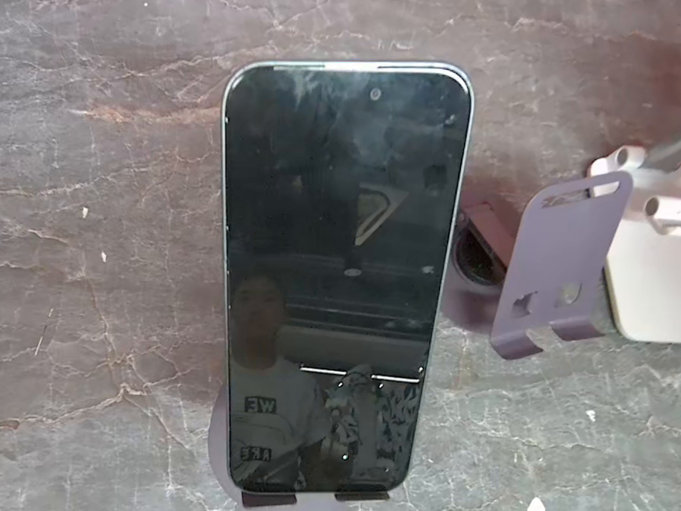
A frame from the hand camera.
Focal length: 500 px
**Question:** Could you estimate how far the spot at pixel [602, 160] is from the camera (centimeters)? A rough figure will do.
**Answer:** 36 cm

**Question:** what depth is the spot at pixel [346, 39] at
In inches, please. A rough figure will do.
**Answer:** 14 in

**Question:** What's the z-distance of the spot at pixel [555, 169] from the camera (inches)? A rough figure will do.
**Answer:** 14 in

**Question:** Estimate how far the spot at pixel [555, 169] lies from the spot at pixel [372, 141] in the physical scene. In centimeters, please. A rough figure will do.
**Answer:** 25 cm

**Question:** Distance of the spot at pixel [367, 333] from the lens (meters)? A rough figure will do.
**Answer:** 0.17 m

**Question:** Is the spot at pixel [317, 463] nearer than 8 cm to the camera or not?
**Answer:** nope

